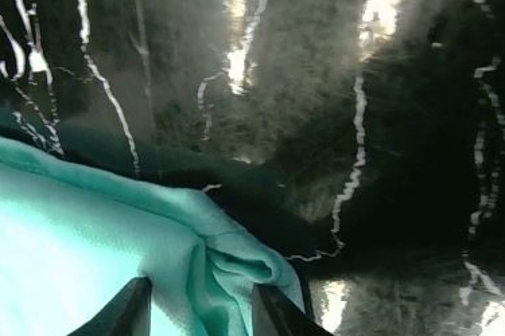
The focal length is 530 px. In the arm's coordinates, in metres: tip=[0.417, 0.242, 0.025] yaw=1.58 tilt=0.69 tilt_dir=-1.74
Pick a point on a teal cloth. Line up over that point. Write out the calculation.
Teal cloth: at (26, 238)
Going straight down, the gripper lands at: (208, 281)
Gap right in the picture ≈ -0.074 m
Gap up in the picture ≈ -0.018 m (measured in the arm's xy plane; from this camera angle, the point appears above the landing spot)
Picture right, in the arm's axes = (cos(yaw), sin(yaw)) = (cos(1.58), sin(1.58)) = (-0.009, 1.000)
Picture up, in the arm's axes = (-sin(yaw), cos(yaw)) = (-1.000, -0.009)
Move = gap right · picture right + gap up · picture up = -0.074 · (-0.009, 1.000) + (-0.018) · (-1.000, -0.009) = (0.019, -0.074) m
Goal = tip + move = (0.417, 0.242) + (0.019, -0.074) = (0.436, 0.168) m
Length of the move = √(0.019² + (-0.074)²) = 0.076 m
Lined up before the move (within 0.02 m)? 0.076 ≥ 0.02, so no
